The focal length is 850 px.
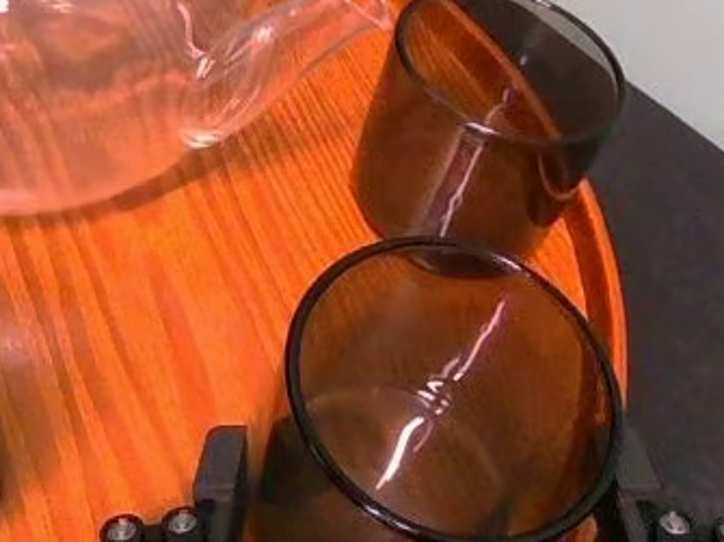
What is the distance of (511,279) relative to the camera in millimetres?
180

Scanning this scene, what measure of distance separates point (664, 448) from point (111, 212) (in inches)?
6.68

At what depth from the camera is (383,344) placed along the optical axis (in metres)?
0.192

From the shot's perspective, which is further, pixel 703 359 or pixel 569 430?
pixel 703 359

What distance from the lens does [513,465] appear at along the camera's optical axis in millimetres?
191

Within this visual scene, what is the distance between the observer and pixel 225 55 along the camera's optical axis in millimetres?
210

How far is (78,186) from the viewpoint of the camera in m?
0.220

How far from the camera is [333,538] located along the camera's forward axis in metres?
0.164

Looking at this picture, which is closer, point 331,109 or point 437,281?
point 437,281

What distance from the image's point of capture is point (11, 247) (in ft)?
0.750

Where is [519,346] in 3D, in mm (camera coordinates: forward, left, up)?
(185, -34, -16)

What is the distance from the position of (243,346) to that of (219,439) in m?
0.054

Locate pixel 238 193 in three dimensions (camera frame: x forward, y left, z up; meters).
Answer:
(0.258, 0.037, 0.024)

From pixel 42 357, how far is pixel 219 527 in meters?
0.079

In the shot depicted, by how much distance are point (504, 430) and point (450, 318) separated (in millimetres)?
28

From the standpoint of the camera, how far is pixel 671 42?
0.336 meters

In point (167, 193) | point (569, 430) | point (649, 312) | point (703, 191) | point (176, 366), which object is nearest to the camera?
point (569, 430)
